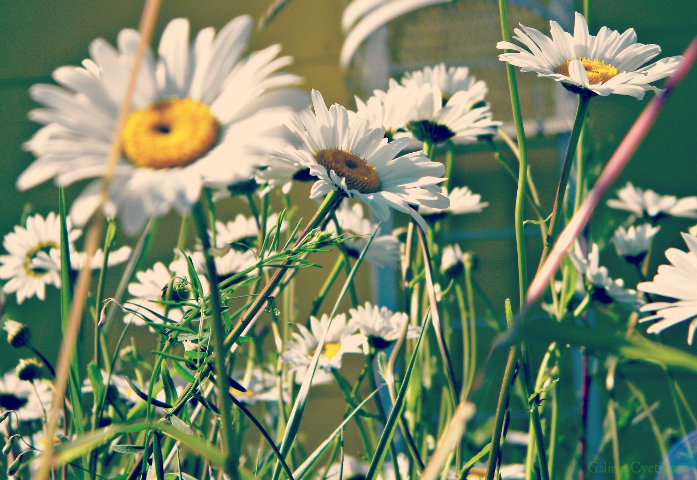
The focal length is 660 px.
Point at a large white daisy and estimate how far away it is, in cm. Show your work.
Position in the image: (163, 119)
Opposite edges: (19, 178), (295, 76)
Span in the image = √((295 − 19)² + (178 − 76)²) = 294 px
Physical span ≈ 5.7 cm
Depth = focal length × physical span / span in the image = 660 × 5.7 / 294 = 12.8 cm
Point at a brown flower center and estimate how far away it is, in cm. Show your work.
Position in the image: (350, 169)
Opposite edges: (318, 151), (379, 187)
Span in the image = √((379 − 318)² + (187 − 151)²) = 71 px
Physical span ≈ 2.0 cm
Depth = focal length × physical span / span in the image = 660 × 2.0 / 71 = 18.6 cm
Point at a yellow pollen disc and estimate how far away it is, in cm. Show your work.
Position in the image: (168, 133)
Opposite edges: (121, 145), (217, 122)
Span in the image = √((217 − 121)² + (145 − 122)²) = 99 px
Physical span ≈ 2.0 cm
Depth = focal length × physical span / span in the image = 660 × 2.0 / 99 = 13.3 cm
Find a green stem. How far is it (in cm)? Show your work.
Position in the image: (217, 346)
Opposite edges: (199, 202), (234, 477)
Span in the image = √((234 − 199)² + (477 − 202)²) = 277 px
Physical span ≈ 5.1 cm
Depth = focal length × physical span / span in the image = 660 × 5.1 / 277 = 12.2 cm
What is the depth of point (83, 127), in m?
0.125
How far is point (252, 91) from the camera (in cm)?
13.1
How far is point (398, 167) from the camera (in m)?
0.192
